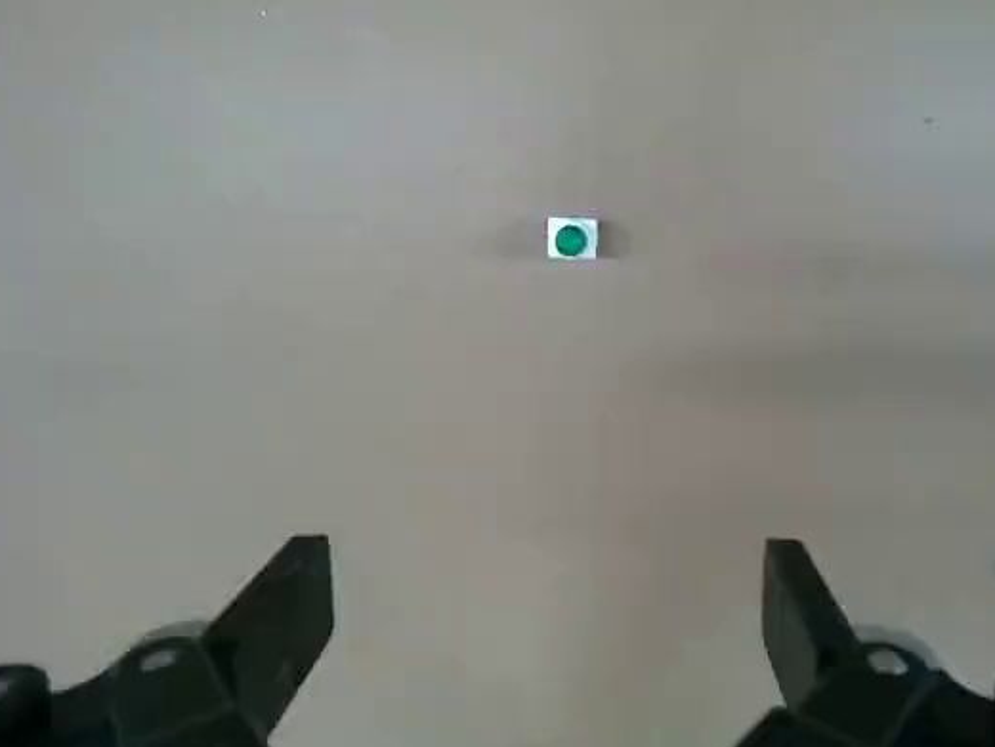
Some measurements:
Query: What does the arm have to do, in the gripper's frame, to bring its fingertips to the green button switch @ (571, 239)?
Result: 0.5 in left / 2.1 in up / 16.1 in forward
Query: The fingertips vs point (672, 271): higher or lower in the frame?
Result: lower
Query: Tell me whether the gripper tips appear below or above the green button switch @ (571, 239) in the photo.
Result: below
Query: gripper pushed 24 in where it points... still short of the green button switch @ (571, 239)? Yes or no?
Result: no
